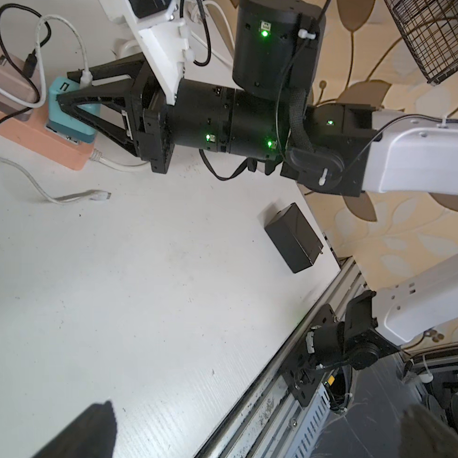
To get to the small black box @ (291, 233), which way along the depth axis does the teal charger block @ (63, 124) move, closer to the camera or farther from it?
farther
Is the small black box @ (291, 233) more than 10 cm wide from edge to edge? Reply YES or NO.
NO
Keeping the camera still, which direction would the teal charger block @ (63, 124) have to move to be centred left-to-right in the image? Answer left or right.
right
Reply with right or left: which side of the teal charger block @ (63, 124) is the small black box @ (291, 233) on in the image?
right
